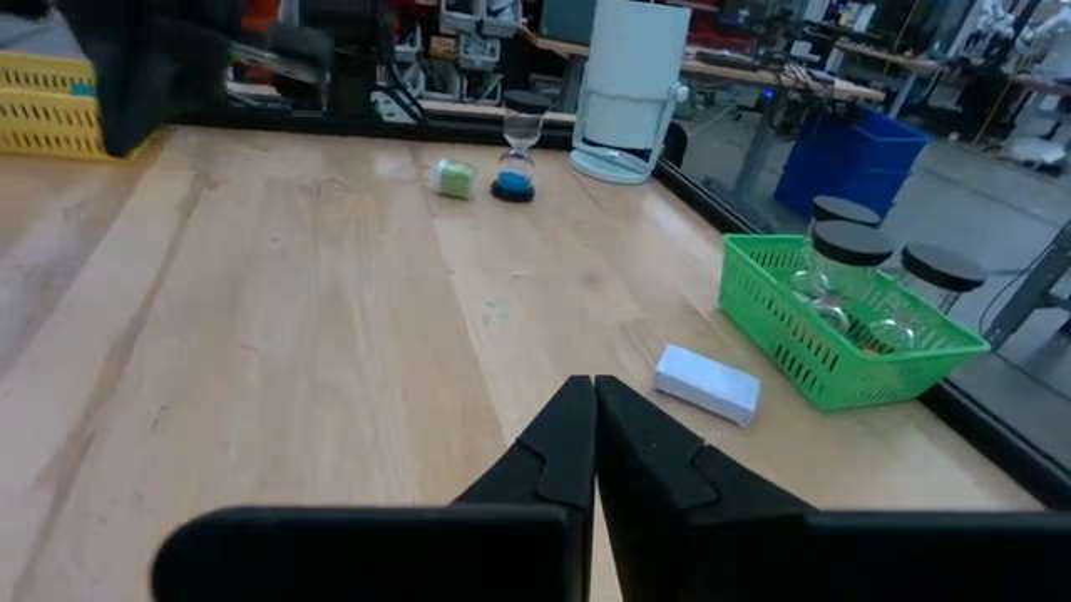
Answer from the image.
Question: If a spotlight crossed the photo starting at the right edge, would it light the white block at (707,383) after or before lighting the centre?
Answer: before

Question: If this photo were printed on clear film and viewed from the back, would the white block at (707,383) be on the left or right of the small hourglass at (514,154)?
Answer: left

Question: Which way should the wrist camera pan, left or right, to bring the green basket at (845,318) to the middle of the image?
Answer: right

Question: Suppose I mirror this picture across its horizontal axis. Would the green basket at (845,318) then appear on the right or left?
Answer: right

